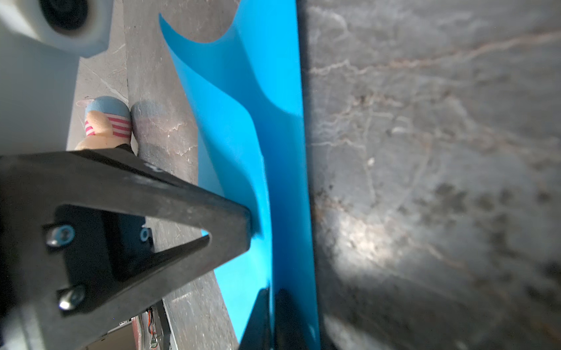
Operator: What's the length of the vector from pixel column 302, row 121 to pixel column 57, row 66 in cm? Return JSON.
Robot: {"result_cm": 10.7}
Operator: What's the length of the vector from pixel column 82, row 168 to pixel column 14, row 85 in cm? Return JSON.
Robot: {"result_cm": 4.5}
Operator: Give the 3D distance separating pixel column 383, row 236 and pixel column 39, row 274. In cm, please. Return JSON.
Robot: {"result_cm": 10.6}
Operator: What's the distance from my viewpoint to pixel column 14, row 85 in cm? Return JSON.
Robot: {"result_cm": 8.0}
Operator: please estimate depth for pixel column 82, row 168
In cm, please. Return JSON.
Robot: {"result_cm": 7.3}
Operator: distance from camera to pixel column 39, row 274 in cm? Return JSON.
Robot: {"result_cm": 7.0}
